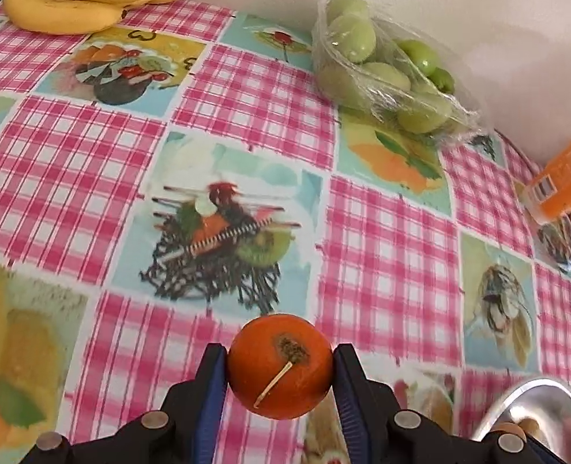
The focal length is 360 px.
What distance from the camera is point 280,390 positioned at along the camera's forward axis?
0.335 ft

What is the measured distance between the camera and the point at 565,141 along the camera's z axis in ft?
1.304

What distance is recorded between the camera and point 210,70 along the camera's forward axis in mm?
277

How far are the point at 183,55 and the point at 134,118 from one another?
92mm

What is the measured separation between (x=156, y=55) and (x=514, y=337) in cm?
40.1

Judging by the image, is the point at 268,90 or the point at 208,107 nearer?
the point at 208,107

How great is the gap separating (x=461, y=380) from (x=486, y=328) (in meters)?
0.055

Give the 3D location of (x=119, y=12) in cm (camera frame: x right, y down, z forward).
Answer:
(-14.7, -20.3, 25.1)

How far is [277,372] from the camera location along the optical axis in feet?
0.336

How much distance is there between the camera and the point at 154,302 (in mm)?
180

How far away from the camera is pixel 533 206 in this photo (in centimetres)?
35.0

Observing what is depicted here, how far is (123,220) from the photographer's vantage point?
195 mm

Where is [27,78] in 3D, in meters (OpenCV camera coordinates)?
(-0.208, -0.133, 0.214)

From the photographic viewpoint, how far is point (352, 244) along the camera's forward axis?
23.9 centimetres

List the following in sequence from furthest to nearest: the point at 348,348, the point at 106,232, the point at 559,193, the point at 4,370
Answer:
the point at 559,193
the point at 106,232
the point at 4,370
the point at 348,348

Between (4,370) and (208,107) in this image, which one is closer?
(4,370)

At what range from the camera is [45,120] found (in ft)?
0.668

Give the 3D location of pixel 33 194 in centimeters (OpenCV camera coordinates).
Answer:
(-15.8, -2.7, 18.2)

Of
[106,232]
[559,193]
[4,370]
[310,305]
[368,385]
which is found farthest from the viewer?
[559,193]

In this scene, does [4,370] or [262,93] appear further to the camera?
[262,93]

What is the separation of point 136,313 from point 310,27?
347 mm

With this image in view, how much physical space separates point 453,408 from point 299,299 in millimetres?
138

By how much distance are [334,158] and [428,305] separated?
130 millimetres
